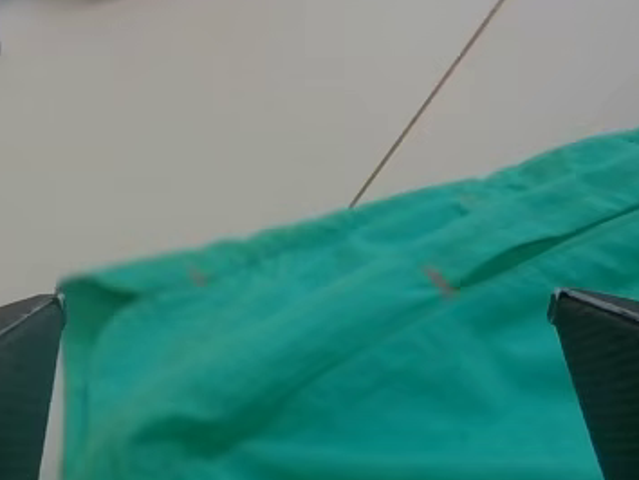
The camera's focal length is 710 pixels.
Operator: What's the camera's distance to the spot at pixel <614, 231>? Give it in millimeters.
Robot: Approximately 256 millimeters
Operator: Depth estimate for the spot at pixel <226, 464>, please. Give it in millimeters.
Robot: Approximately 178 millimeters
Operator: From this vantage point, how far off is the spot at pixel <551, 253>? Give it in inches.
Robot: Approximately 10.0 inches
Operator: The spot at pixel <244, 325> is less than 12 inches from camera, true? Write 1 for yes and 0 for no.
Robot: 1
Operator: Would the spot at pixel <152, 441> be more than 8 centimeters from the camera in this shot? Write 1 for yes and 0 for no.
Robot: 1
